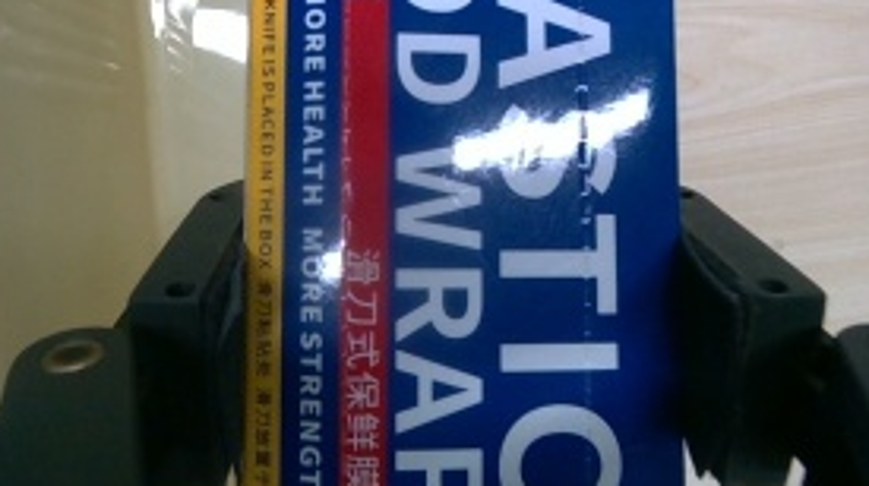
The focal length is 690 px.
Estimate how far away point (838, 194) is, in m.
0.35
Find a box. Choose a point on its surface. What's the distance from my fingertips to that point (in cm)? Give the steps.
Where the fingertips would meet: at (437, 228), depth ≈ 11.4 cm
Box: at (459, 219), depth ≈ 8.4 cm
Ahead = object depth − fingertip depth = 8.4 − 11.4 = -3.0 cm
Right of the fingertips ≈ 0.0 cm
Down from the fingertips ≈ -0.3 cm
Straight-line distance = √(ahead² + right² + down²) = √((-3.0)² + 0.0² + (-0.3)²) = 3.0 cm
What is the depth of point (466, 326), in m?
0.08
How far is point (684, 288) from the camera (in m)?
0.08
